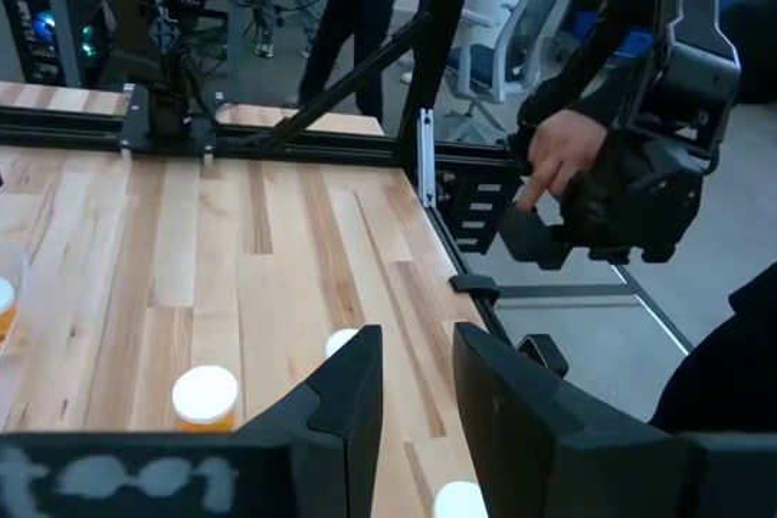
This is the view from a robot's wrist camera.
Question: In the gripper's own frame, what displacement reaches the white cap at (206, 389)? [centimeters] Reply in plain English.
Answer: You'd move 13.7 centimetres left, 14.6 centimetres down and 18.9 centimetres forward.

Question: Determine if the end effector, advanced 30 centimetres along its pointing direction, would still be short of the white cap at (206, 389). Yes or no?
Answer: No

